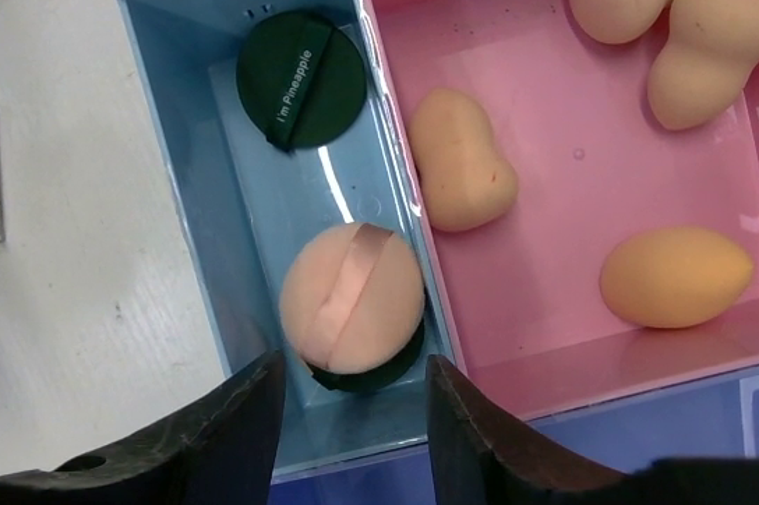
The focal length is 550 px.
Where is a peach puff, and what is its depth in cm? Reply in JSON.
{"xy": [349, 299], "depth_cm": 20.5}
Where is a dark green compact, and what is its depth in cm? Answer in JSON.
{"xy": [302, 77], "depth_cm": 21.4}
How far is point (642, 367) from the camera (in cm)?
18.6
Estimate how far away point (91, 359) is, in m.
0.257
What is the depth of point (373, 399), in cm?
23.2
